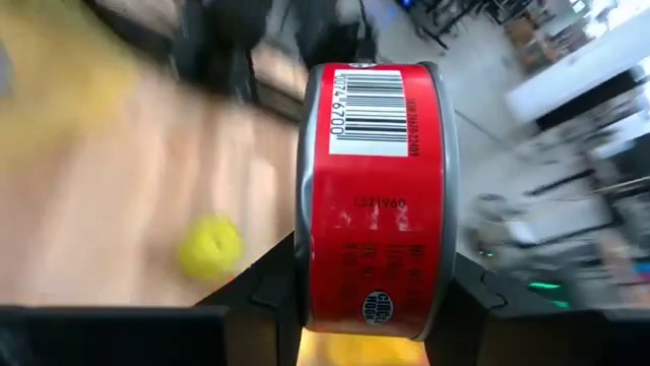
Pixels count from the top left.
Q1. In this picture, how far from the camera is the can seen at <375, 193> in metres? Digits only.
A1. 0.07

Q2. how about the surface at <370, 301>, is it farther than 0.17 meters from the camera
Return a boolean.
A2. False

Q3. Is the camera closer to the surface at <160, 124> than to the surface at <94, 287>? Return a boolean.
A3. False

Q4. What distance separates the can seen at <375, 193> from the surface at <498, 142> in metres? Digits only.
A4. 5.08

